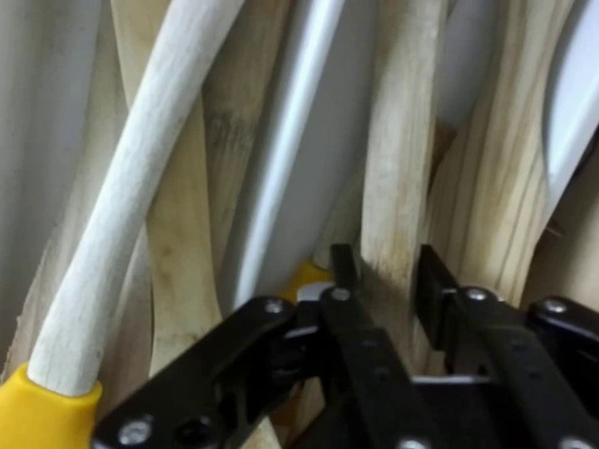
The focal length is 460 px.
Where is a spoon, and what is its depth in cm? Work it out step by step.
Pixel: (400, 143)
Endpoints: (363, 183), (427, 186)
Span in pixels = √((427 - 363)² + (186 - 183)²) = 64 px
Physical span ≈ 2.1 cm
Depth = focal length × physical span / span in pixels = 460 × 2.1 / 64 = 15.1 cm
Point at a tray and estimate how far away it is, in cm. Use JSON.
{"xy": [281, 168], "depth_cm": 14.9}
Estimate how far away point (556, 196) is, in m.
0.163
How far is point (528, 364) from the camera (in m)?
0.091
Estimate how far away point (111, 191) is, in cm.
13.2
